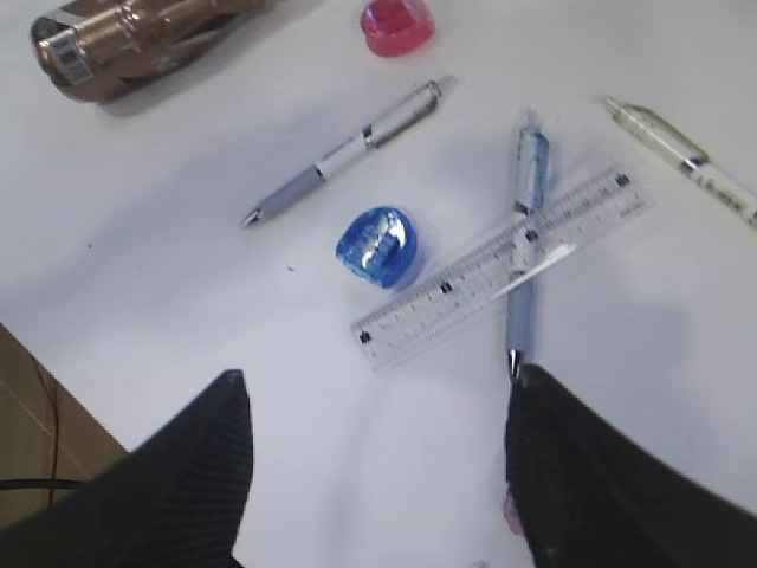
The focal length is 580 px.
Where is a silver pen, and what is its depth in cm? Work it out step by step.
Location: (421, 101)
Opposite edges: (241, 223), (454, 81)
Apparent size = sqrt((454 - 241)**2 + (223 - 81)**2) = 256 px
True size ~ 14.9 cm
Depth = focal length * true size / apparent size = 580 * 14.9 / 256 = 33.8 cm
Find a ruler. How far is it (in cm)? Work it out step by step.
Location: (400, 330)
Opposite edges: (363, 352), (635, 181)
Apparent size = sqrt((635 - 363)**2 + (352 - 181)**2) = 321 px
True size ~ 16.4 cm
Depth = focal length * true size / apparent size = 580 * 16.4 / 321 = 29.6 cm
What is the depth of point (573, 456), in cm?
8.5
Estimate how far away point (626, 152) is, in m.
0.30
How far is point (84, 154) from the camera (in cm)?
39.0
